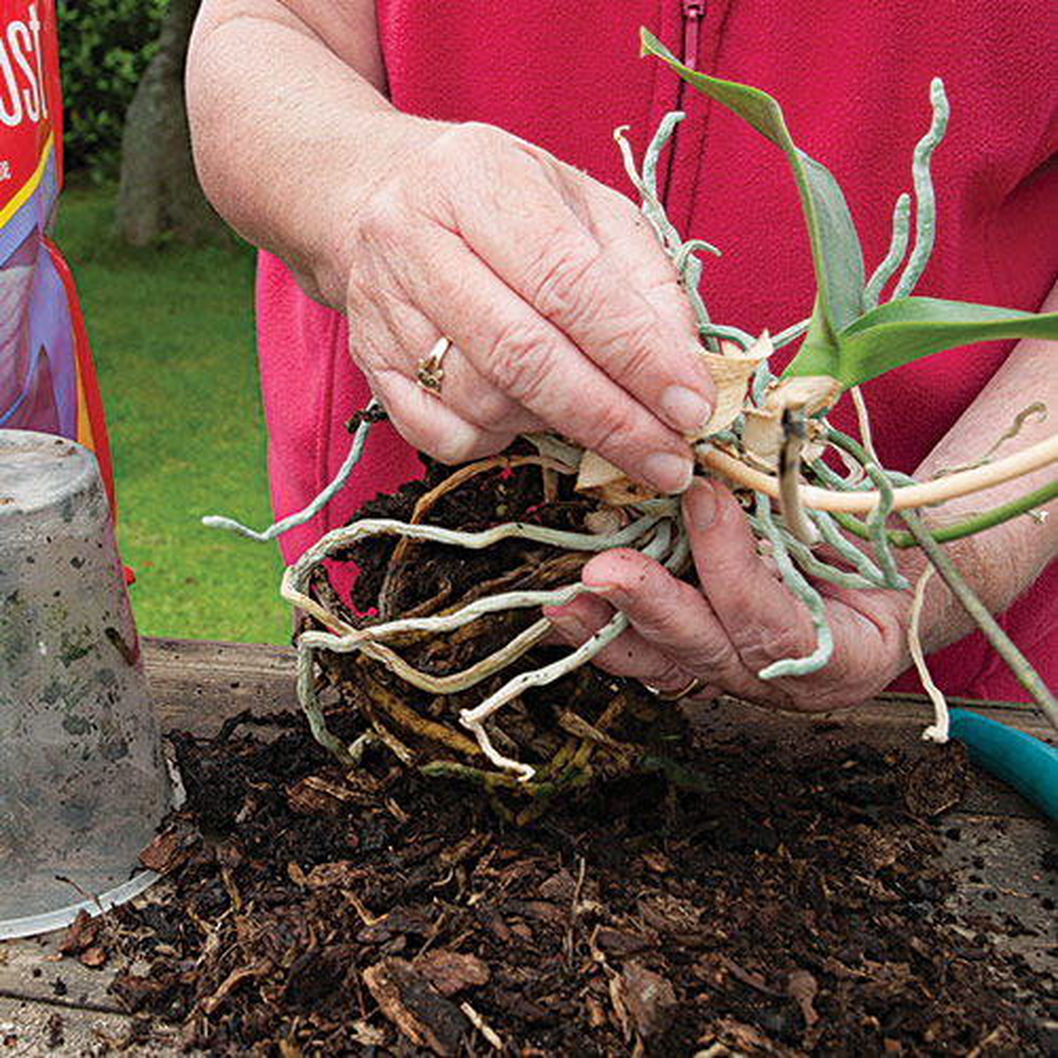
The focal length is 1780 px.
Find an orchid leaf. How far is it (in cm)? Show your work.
Position in the image: (809, 189)
Endpoints: (646, 30), (864, 307)
Size in pixels = sqrt((864 - 646)^2 + (307 - 30)^2) = 352 px
Physical size ≈ 12.5 cm
Distance = focal length * physical size / size in pixels = 1780 * 12.5 / 352 = 63.2 cm
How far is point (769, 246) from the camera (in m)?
0.868
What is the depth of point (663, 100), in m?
0.836
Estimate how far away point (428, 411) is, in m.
0.652
